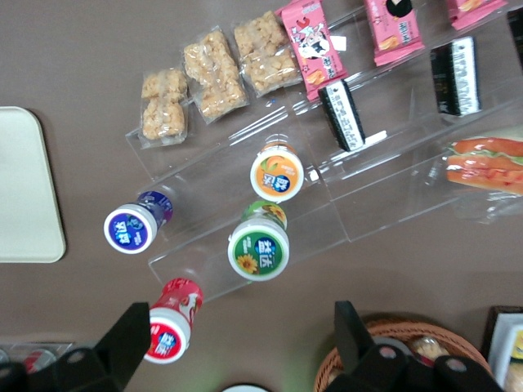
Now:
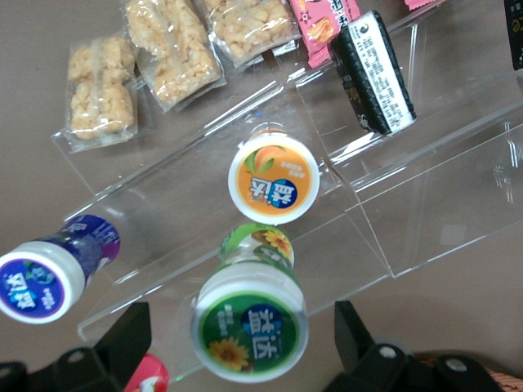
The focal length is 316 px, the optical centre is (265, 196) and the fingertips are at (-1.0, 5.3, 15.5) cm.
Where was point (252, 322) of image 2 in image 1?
[260, 246]
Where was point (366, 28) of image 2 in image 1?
[336, 89]
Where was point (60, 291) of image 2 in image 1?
[145, 234]
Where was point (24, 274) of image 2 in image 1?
[125, 222]
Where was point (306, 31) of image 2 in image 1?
[306, 77]
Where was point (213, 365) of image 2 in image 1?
[238, 269]
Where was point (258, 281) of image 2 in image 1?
[264, 226]
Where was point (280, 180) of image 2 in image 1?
[280, 176]
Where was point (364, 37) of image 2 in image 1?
[335, 94]
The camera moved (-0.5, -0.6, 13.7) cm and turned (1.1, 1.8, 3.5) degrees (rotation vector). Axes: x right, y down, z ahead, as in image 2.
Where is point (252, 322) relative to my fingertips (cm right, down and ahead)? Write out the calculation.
Match in image 1: (260, 246)
Lens distortion: small
With the camera's turn undone = (260, 246) rotated by (-1.1, -1.8, -3.5) degrees = (253, 253)
Shift in y = 253 − 322 = -69 px
Pixels from centre = 253 − 196 = 57 px
Depth = (focal length × move down − pixels from centre × move ahead) ÷ shift = (316 × (-0.6) − 57 × 13.7) ÷ (-69) = (-189.6 − 780.9) ÷ (-69) = -970.5 ÷ (-69) = 14.1 cm
Right of the camera = (x − centre x) × depth ÷ focal length = (252 − 265) × 14.1 ÷ 316 = -0.6 cm
Down from the camera = (y − centre y) × depth ÷ focal length = (322 − 196) × 14.1 ÷ 316 = 5.6 cm
From the fingertips = (right, down, depth) − fingertips = (-0.6, 5.6, 14.1) − (-1.0, 5.3, 15.5) = (0.4, 0.3, -1.4) cm
Would closing now pinch that exact spot? yes
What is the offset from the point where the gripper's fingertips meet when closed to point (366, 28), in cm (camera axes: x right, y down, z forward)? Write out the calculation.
Match in image 1: (336, 89)
Lens distortion: small
With the camera's turn undone = (336, 89) rotated by (-1.1, -1.8, -3.5) degrees = (319, 93)
Shift in y = 93 − 28 = 65 px
Pixels from centre = 93 − 196 = -103 px
Depth = (focal length × move down − pixels from centre × move ahead) ÷ shift = (316 × (-0.6) − (-103) × 13.7) ÷ 65 = (-189.6 − (-1411.1)) ÷ 65 = 1221.5 ÷ 65 = 18.8 cm
Right of the camera = (x − centre x) × depth ÷ focal length = (366 − 265) × 18.8 ÷ 316 = 6.0 cm
Down from the camera = (y − centre y) × depth ÷ focal length = (28 − 196) × 18.8 ÷ 316 = -10.0 cm
From the fingertips = (right, down, depth) − fingertips = (6.0, -10.0, 18.8) − (-1.0, 5.3, 15.5) = (7.0, -15.3, 3.3) cm
Would closing now pinch that exact spot? no
